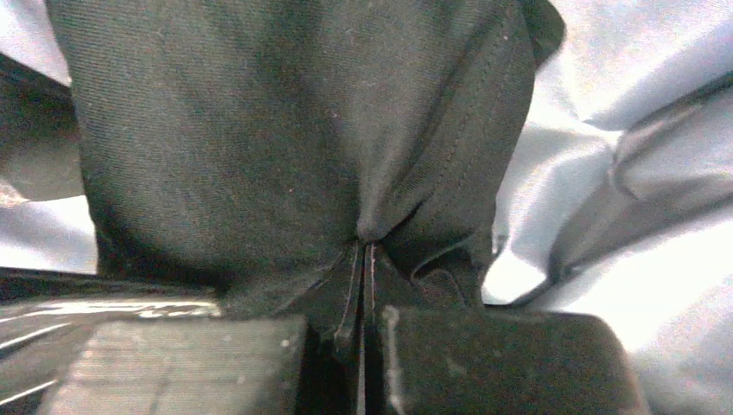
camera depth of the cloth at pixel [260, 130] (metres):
0.113
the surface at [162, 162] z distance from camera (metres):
0.108
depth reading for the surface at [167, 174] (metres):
0.109
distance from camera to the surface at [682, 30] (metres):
0.121
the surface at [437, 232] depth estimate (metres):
0.141
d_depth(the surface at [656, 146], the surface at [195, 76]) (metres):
0.058
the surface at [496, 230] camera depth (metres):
0.166
